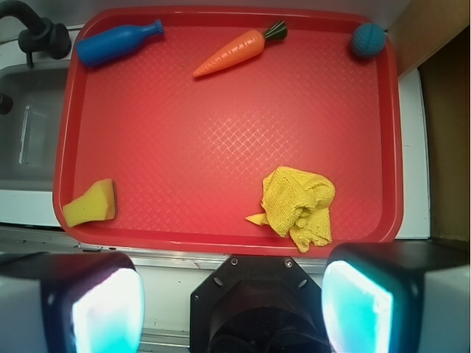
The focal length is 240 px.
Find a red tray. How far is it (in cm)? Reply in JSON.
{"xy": [188, 146], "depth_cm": 31.5}
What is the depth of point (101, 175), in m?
0.316
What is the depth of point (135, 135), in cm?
31.9
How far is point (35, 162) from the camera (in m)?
0.332
